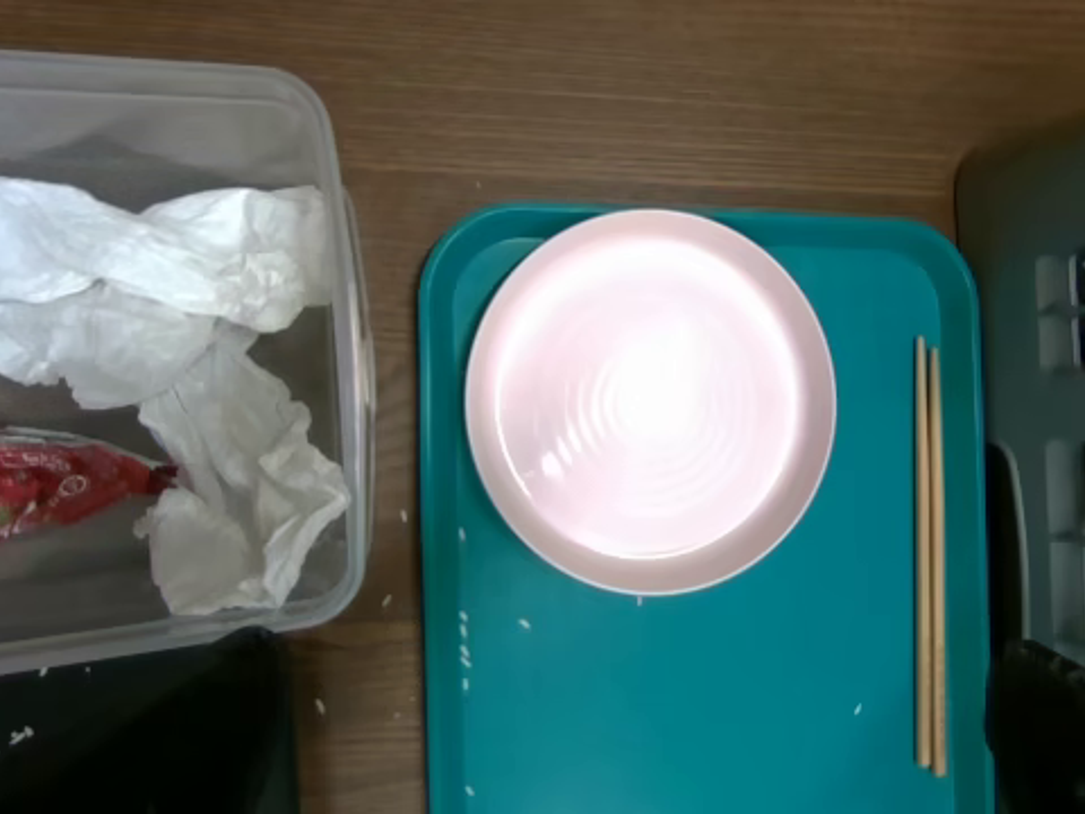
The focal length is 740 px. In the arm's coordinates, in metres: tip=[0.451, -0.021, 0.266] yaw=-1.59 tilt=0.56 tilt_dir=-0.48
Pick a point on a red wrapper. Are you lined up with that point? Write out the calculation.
Red wrapper: at (12, 482)
Where the gripper would land: (485, 501)
Gap right in the picture ≈ -0.161 m
Gap up in the picture ≈ 0.014 m
Picture right, in the arm's axes = (cos(yaw), sin(yaw)) = (cos(-1.59), sin(-1.59)) = (-0.019, -1.000)
Picture up, in the arm's axes = (-sin(yaw), cos(yaw)) = (1.000, -0.019)
Move = gap right * picture right + gap up * picture up = -0.161 * (-0.019, -1.000) + 0.014 * (1.000, -0.019) = (0.017, 0.161) m
Goal = tip + move = (0.451, -0.021) + (0.017, 0.161) = (0.468, 0.140) m
Distance to move = sqrt(0.017^2 + 0.161^2) = 0.162 m
Lined up (within 0.02 m)? 0.162 >= 0.02, so no
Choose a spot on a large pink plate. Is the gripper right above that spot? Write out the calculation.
Large pink plate: at (654, 399)
Where the gripper would land: (485, 501)
Gap right in the picture ≈ 0.084 m
Gap up in the picture ≈ 0.052 m
Picture right, in the arm's axes = (cos(yaw), sin(yaw)) = (cos(-1.59), sin(-1.59)) = (-0.019, -1.000)
Picture up, in the arm's axes = (-sin(yaw), cos(yaw)) = (1.000, -0.019)
Move = gap right * picture right + gap up * picture up = 0.084 * (-0.019, -1.000) + 0.052 * (1.000, -0.019) = (0.050, -0.085) m
Goal = tip + move = (0.451, -0.021) + (0.050, -0.085) = (0.501, -0.106) m
Distance to move = sqrt(0.050^2 + (-0.085)^2) = 0.099 m
Lined up (within 0.02 m)? 0.099 >= 0.02, so no
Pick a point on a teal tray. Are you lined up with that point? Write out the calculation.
Teal tray: at (715, 699)
Where the gripper would land: (485, 501)
Gap right in the picture ≈ 0.120 m
Gap up in the picture ≈ -0.105 m
Picture right, in the arm's axes = (cos(yaw), sin(yaw)) = (cos(-1.59), sin(-1.59)) = (-0.019, -1.000)
Picture up, in the arm's axes = (-sin(yaw), cos(yaw)) = (1.000, -0.019)
Move = gap right * picture right + gap up * picture up = 0.120 * (-0.019, -1.000) + (-0.105) * (1.000, -0.019) = (-0.107, -0.118) m
Goal = tip + move = (0.451, -0.021) + (-0.107, -0.118) = (0.344, -0.139) m
Distance to move = sqrt((-0.107)^2 + (-0.118)^2) = 0.159 m
Lined up (within 0.02 m)? 0.159 >= 0.02, so no
